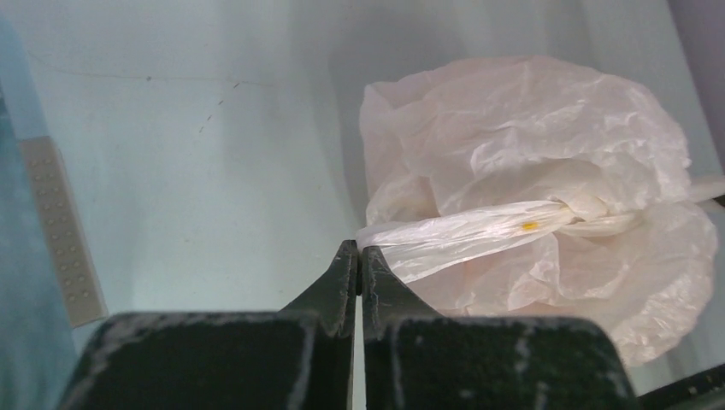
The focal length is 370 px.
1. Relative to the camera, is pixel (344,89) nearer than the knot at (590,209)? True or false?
false
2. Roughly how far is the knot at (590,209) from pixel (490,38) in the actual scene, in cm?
30.3cm
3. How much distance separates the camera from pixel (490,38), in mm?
419mm
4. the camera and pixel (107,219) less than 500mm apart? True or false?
true
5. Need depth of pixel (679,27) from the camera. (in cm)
65.6cm
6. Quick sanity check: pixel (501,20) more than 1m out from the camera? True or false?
false
